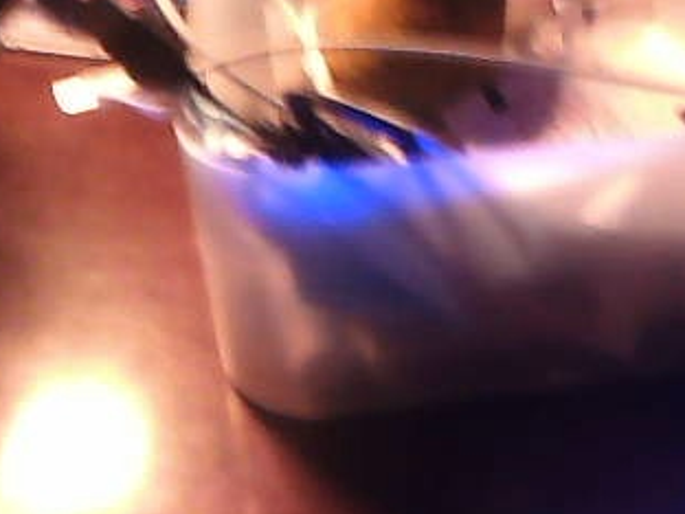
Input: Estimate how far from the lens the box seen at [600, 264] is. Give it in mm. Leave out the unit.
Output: 255
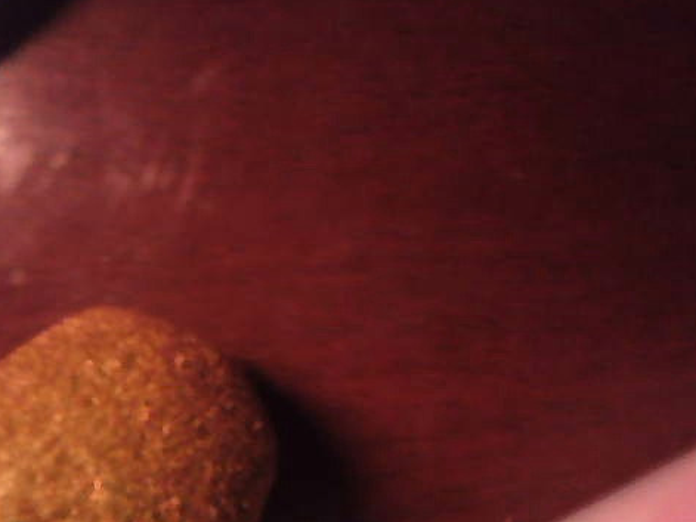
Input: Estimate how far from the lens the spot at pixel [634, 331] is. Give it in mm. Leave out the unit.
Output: 180
